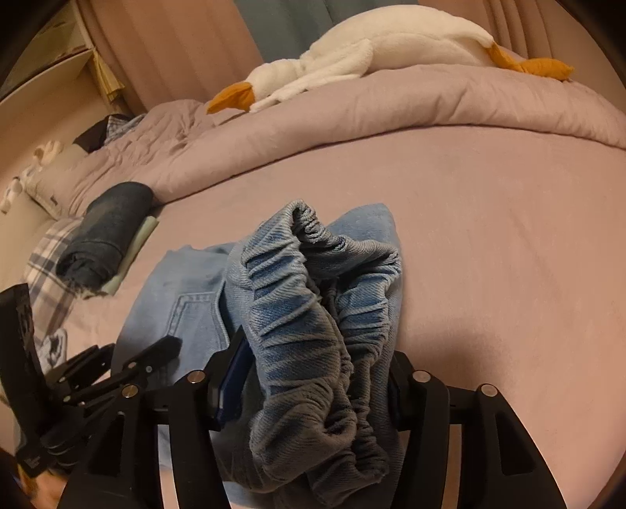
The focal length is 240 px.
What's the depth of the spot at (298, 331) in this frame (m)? 0.080m
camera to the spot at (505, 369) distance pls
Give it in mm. 91mm
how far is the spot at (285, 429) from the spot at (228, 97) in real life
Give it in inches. 24.4in
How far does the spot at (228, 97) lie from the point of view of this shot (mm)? 444mm
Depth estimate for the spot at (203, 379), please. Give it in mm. 73mm
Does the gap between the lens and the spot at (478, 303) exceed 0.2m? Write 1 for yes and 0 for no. 0
